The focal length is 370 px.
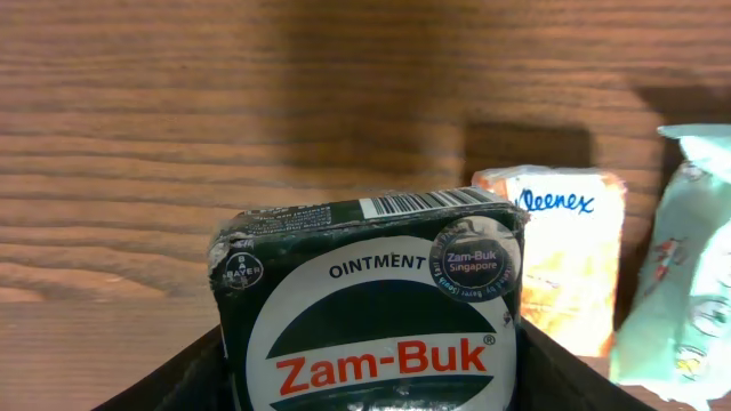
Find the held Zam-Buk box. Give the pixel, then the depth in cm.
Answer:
[371,308], 6.9 cm

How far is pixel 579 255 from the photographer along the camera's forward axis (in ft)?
0.434

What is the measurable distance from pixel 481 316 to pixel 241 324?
0.045 m

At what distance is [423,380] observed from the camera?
0.071 metres

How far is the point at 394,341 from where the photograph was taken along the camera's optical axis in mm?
70

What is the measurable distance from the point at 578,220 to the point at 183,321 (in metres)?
0.176

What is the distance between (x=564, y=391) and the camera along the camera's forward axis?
0.200 feet

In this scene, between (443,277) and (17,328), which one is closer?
(443,277)

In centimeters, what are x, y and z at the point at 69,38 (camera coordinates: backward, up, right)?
(-15.2, 7.0, -12.4)

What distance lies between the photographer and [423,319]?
70 mm

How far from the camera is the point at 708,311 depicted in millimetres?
130

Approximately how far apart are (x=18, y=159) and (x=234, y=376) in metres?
0.167

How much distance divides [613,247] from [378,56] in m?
0.114

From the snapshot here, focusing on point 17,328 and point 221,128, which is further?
point 17,328

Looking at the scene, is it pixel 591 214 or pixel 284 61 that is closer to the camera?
pixel 591 214

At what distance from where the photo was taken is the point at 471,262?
0.069m

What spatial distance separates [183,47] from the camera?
152 millimetres

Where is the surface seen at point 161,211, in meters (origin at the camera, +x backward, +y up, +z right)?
(-0.166, -0.003, -0.093)
